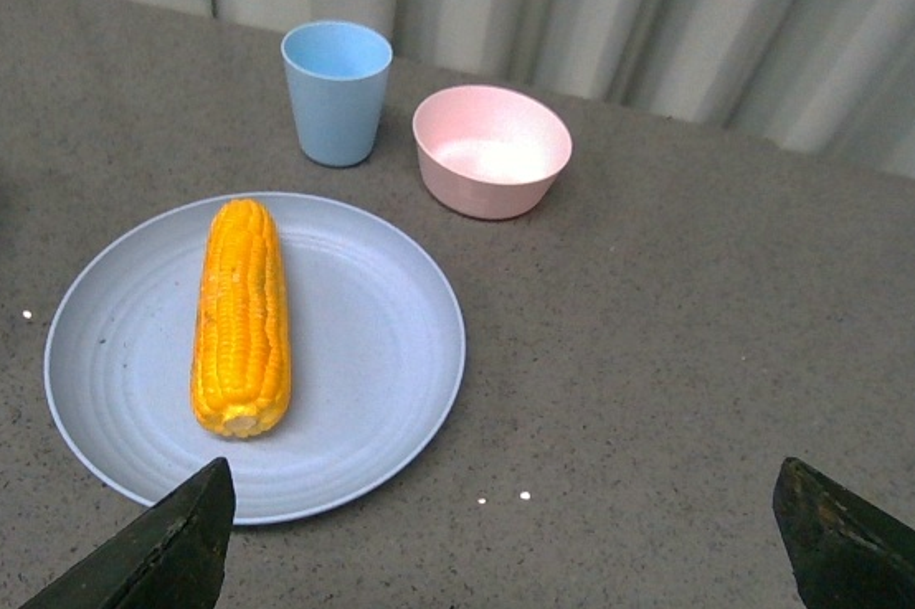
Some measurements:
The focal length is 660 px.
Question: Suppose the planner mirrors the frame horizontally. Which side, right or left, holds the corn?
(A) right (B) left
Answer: (A) right

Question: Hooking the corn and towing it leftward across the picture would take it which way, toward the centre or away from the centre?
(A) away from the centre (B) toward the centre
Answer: (A) away from the centre

